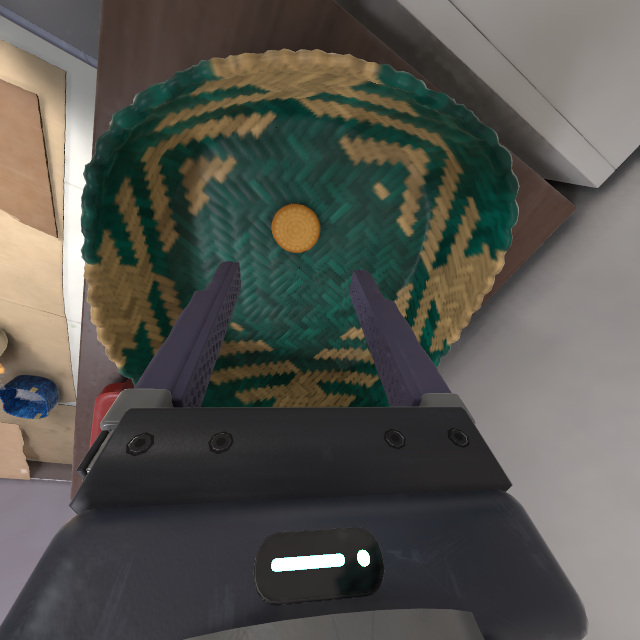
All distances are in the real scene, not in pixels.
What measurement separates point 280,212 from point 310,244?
4.0 cm

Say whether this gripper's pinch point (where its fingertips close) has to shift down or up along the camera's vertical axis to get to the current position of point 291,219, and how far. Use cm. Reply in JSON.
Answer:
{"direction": "up", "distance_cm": 6.7}

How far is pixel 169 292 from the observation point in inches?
10.93

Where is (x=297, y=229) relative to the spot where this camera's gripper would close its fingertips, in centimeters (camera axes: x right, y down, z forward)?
(-0.7, -5.9, 8.6)

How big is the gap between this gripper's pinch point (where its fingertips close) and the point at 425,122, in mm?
131

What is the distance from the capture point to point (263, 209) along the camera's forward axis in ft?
0.802

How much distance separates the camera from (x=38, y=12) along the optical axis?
1.688ft

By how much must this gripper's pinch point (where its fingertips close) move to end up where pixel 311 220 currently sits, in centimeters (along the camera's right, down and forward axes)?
(0.6, -6.7, 8.3)

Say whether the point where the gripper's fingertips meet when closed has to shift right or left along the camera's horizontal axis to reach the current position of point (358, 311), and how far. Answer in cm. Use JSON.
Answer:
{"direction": "right", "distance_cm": 3.6}

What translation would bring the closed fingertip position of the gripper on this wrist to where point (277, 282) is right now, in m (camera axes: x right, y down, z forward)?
(-0.031, -0.014, 0.121)

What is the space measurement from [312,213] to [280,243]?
0.041 meters

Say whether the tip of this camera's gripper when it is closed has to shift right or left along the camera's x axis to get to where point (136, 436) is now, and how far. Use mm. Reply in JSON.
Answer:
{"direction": "left", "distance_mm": 22}

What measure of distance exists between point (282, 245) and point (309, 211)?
41mm

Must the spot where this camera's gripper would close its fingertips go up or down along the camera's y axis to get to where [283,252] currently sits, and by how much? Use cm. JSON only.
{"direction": "up", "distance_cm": 4.2}

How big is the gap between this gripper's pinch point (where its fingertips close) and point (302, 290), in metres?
0.130

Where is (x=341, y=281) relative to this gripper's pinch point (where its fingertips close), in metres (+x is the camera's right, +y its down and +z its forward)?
(0.038, -0.016, 0.128)

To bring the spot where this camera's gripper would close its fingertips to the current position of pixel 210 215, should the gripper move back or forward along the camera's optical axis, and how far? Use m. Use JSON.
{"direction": "forward", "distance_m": 0.078}

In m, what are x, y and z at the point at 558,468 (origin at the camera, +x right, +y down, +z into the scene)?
(0.203, 0.126, 0.228)

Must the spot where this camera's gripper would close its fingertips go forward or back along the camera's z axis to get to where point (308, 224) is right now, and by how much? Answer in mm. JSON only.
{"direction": "forward", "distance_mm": 85}

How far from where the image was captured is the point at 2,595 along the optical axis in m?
1.303
